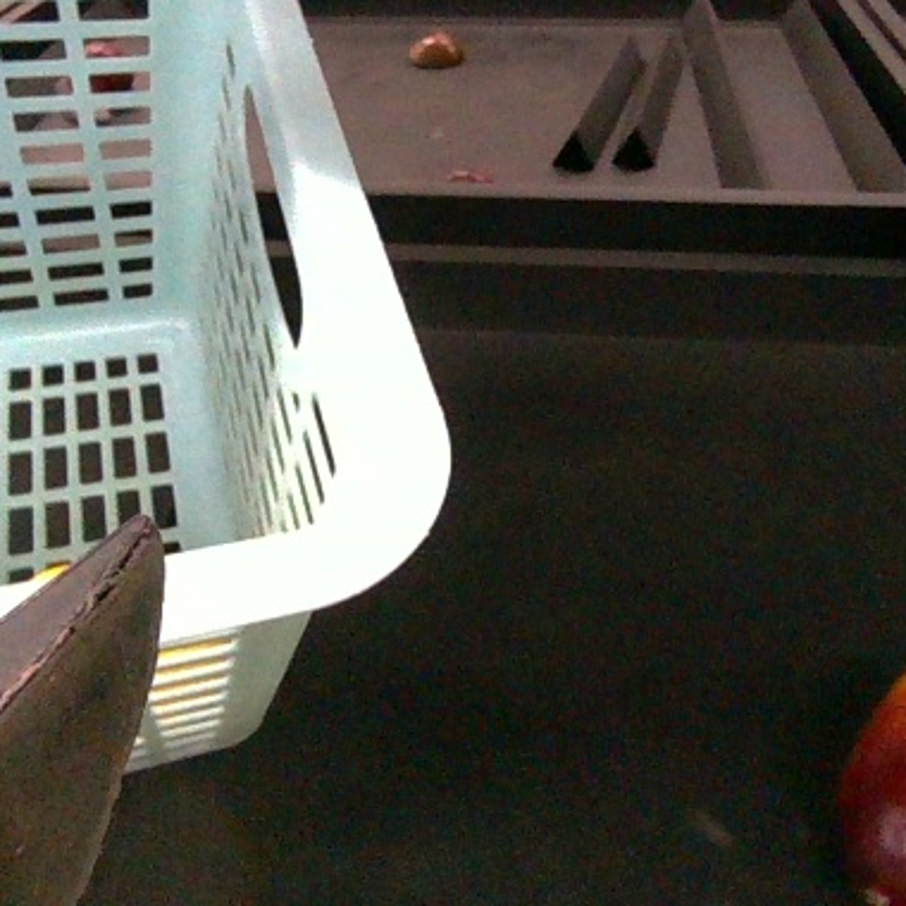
Looking at this photo, what's the depth of the basket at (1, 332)? -> roughly 16.9 in
From the wrist camera, does the basket show up left or right of the gripper? -> left
